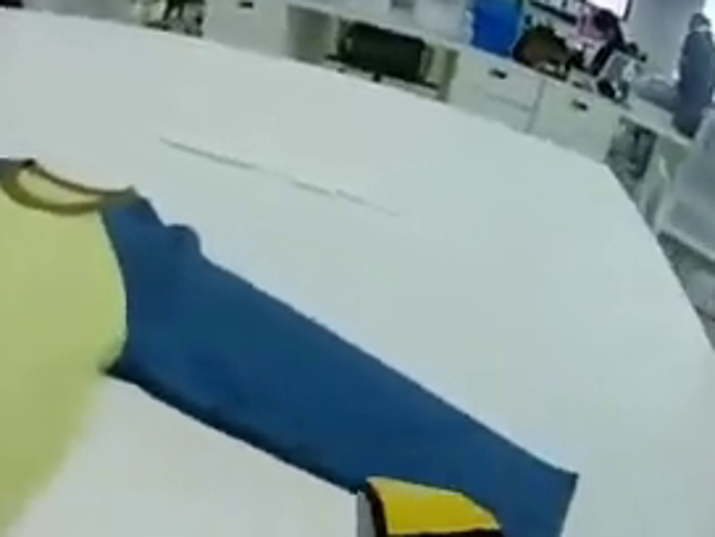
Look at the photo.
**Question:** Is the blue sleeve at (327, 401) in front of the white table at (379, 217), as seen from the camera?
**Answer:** yes

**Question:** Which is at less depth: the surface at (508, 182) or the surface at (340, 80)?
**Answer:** surface at (508, 182)

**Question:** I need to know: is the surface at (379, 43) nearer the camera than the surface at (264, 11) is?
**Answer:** no

